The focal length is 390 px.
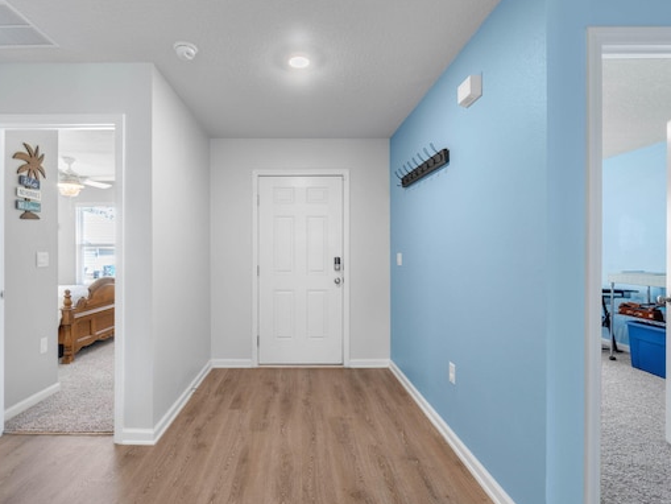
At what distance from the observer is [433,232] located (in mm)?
2926

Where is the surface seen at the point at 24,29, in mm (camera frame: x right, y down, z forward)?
(-1707, -1219, 1992)

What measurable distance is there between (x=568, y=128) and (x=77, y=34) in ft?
8.21

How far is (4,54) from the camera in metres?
2.23

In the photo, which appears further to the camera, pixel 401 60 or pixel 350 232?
pixel 350 232

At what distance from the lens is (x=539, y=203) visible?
1679mm

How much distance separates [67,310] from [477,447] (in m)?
4.05

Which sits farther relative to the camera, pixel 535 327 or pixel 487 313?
pixel 487 313

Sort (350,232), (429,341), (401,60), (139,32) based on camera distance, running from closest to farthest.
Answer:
(139,32) < (401,60) < (429,341) < (350,232)

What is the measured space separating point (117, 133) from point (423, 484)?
2744 mm

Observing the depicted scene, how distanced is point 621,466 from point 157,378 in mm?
2816

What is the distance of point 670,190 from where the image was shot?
2.46 m

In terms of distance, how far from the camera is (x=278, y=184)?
4140mm

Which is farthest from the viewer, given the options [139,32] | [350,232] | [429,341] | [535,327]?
[350,232]

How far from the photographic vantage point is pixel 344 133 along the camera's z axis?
4.00m

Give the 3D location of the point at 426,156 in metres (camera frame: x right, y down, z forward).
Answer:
(0.68, -0.73, 3.06)

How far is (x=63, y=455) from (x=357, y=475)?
69.0 inches

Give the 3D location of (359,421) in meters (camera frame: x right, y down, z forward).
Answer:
(0.16, 1.22, 2.84)

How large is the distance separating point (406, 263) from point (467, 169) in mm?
1400

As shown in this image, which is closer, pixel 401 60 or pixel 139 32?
pixel 139 32

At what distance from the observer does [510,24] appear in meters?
1.87

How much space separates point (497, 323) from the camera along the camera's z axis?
203cm

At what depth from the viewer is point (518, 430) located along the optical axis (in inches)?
71.7
